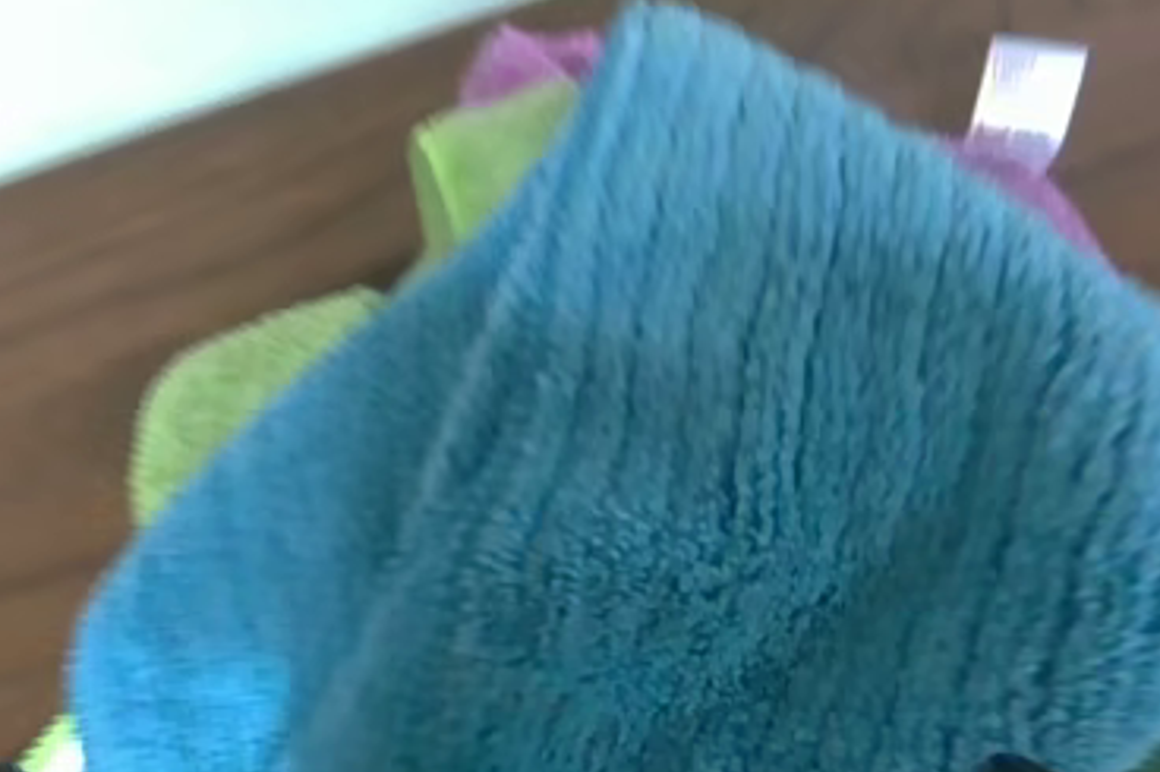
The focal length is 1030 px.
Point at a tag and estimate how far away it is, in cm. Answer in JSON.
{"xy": [1035, 67], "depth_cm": 24.1}
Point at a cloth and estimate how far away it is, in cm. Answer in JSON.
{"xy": [531, 770], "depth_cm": 13.5}
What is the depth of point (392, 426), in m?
0.164
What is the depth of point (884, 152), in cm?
14.5
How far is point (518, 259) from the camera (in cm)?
15.4
